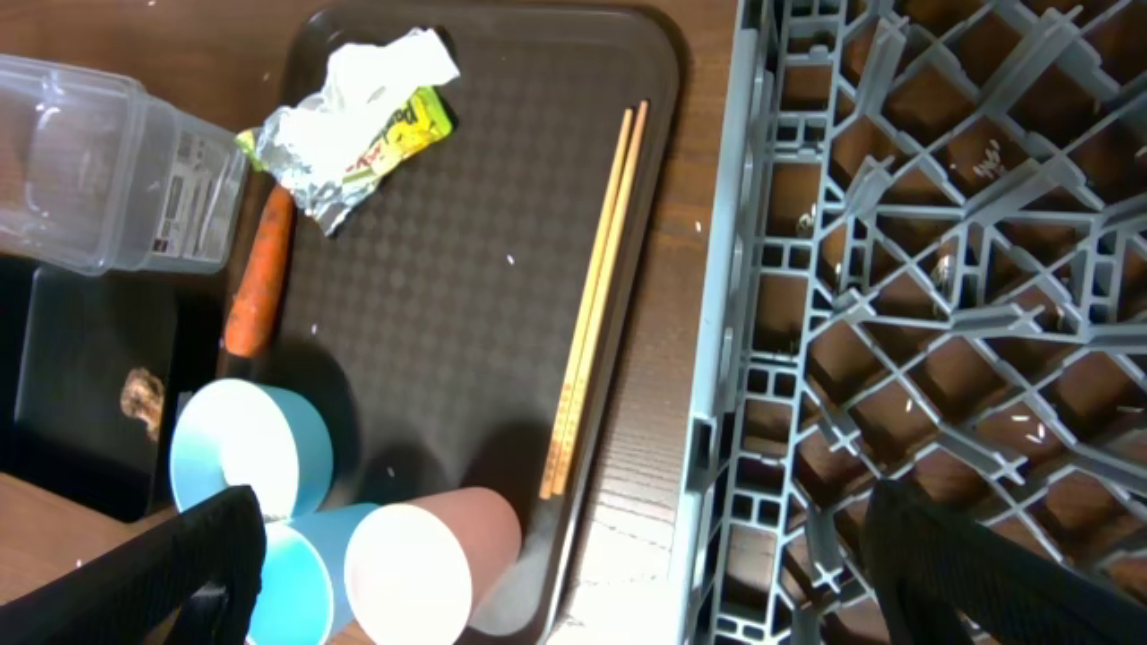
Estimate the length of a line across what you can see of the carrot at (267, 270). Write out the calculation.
Real size ≈ 12.3 cm
Edges: (240, 355), (291, 196)
Apparent size = sqrt((291 - 240)^2 + (355 - 196)^2) = 167 px
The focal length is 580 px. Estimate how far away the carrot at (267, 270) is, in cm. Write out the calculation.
Distance from the camera = focal length * real size / apparent size = 580 * 12.3 / 167 = 42.7 cm
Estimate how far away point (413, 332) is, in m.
0.398
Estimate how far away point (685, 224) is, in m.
0.339
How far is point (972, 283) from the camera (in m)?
0.276
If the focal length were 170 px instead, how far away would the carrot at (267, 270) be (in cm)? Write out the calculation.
Distance from the camera = focal length * real size / apparent size = 170 * 12.3 / 167 = 12.5 cm
